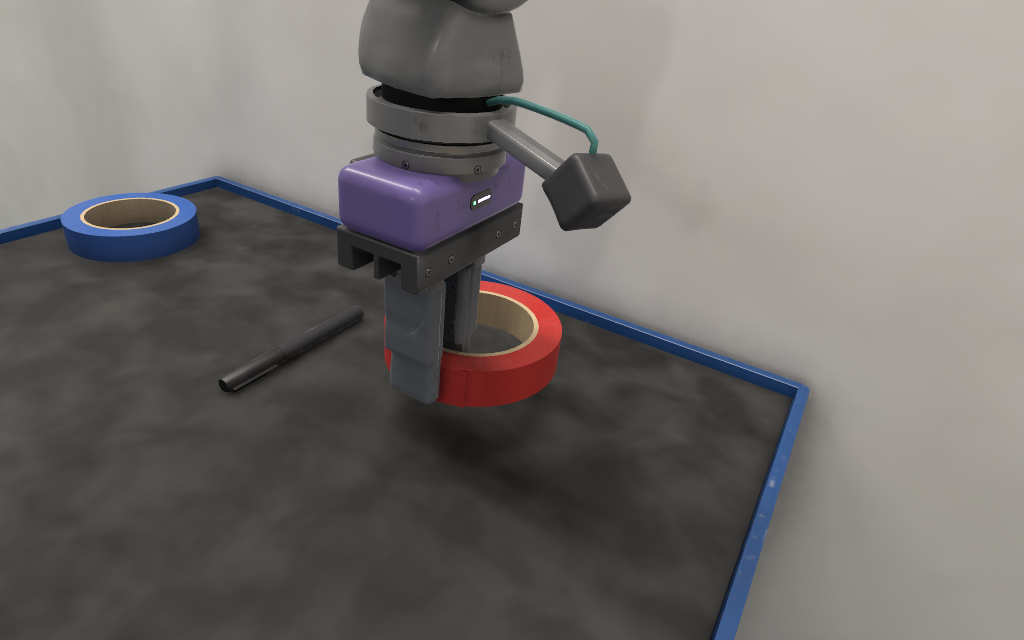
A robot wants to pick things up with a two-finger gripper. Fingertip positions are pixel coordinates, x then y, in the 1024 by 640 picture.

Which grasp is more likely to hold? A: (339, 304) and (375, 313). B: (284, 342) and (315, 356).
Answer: B

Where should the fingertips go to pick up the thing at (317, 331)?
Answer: [[278, 335], [323, 363]]

